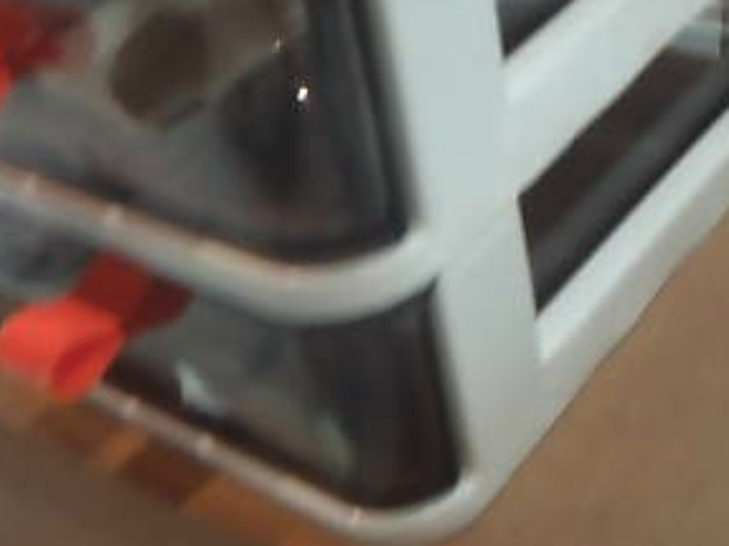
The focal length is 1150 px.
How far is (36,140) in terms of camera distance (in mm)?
184

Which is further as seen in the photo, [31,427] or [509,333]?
[31,427]

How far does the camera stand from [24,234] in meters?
0.206

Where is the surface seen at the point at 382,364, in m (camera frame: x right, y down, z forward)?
(0.003, 0.013, 0.168)

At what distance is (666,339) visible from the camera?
0.689 feet

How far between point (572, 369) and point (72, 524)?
11.0 cm

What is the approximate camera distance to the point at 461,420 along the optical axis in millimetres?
178

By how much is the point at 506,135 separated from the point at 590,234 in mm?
52

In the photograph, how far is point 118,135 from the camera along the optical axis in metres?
0.170

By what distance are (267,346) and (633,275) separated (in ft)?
0.234

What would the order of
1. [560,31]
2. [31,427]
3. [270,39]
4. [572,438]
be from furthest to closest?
[31,427], [572,438], [560,31], [270,39]

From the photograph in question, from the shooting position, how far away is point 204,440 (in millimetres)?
208

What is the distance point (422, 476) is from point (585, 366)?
0.132ft

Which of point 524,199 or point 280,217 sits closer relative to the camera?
point 280,217

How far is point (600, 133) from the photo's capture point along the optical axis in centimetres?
21.1

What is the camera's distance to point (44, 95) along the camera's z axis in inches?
6.94

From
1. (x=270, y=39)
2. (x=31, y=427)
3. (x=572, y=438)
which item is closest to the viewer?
(x=270, y=39)

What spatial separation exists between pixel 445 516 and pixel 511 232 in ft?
0.156

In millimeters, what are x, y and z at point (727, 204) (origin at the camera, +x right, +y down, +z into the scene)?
(75, -14, 234)

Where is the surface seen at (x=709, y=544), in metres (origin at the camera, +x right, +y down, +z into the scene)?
(0.053, 0.042, 0.173)

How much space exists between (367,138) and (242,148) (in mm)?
18

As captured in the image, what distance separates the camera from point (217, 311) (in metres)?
0.181
